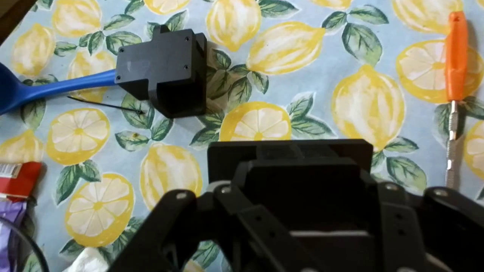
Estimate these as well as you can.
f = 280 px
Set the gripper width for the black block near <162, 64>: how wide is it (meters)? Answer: 0.096 meters.
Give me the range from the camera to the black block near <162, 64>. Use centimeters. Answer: 28.7 centimeters.
